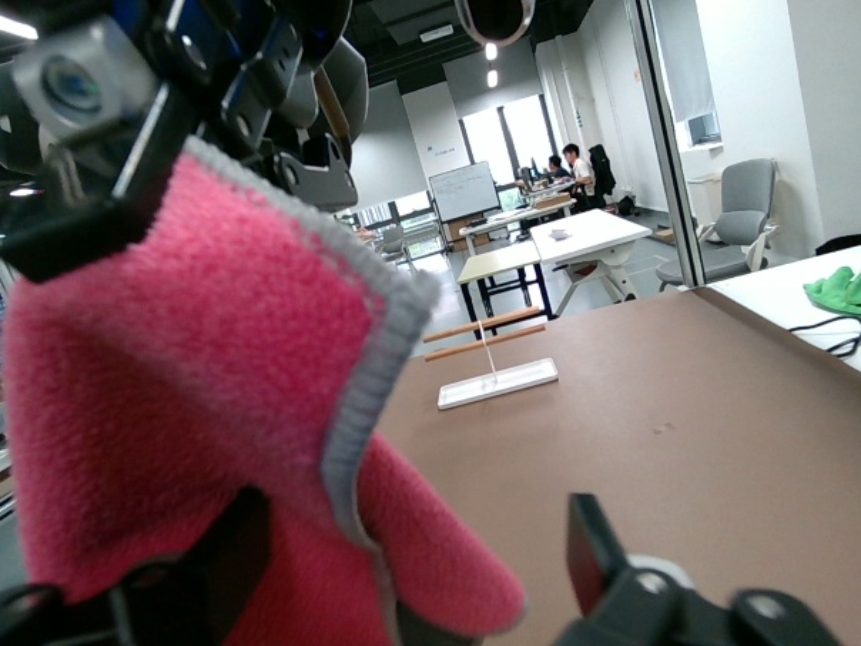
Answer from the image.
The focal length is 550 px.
1. the move, not forward, that aims the claw at the cloth at (223,357), in centimetres? Roughly is fine.
4 to the left; 6 up
